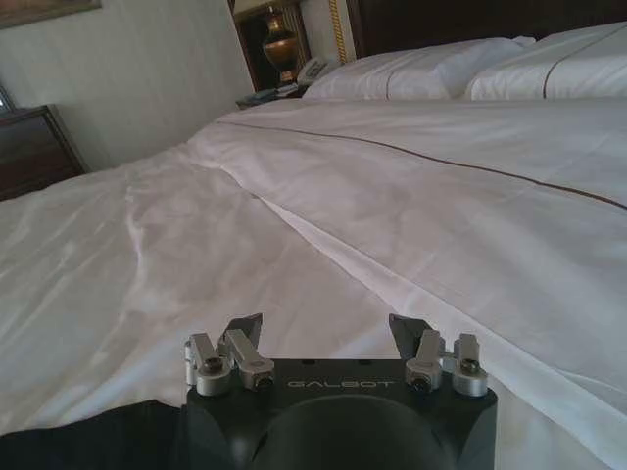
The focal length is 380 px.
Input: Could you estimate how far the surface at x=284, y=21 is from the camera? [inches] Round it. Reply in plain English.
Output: Roughly 86 in from the viewpoint.
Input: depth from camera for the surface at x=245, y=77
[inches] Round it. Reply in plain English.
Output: About 133 in from the camera.
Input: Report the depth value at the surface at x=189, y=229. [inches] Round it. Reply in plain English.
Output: 26 in from the camera.
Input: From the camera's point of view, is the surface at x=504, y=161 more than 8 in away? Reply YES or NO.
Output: YES
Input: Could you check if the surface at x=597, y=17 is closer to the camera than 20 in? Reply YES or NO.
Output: NO
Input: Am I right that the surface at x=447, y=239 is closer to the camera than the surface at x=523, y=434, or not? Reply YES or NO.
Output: NO
